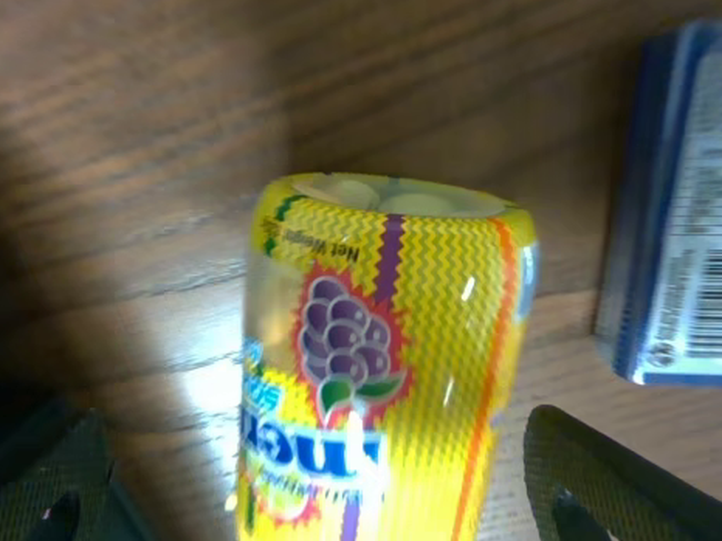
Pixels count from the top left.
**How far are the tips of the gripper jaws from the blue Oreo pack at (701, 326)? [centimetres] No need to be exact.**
9cm

